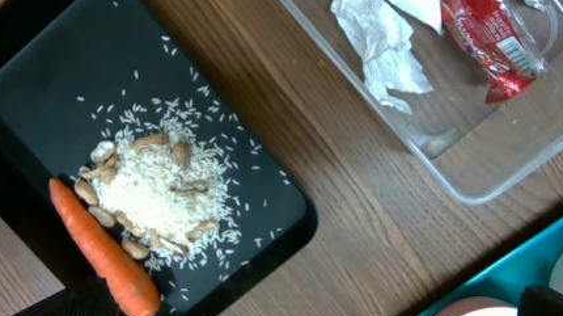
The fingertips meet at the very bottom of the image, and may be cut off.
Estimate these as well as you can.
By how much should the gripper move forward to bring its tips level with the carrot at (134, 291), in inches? 6.8in.
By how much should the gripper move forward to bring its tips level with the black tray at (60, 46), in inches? 10.3in.
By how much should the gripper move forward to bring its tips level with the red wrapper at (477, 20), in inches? 9.8in.
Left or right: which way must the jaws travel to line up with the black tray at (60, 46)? Left.
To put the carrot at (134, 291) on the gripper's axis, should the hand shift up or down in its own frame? Down.
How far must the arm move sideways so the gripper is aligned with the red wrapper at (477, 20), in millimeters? Right: 116mm.
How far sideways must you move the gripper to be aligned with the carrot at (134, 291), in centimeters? Left: 14.1cm.
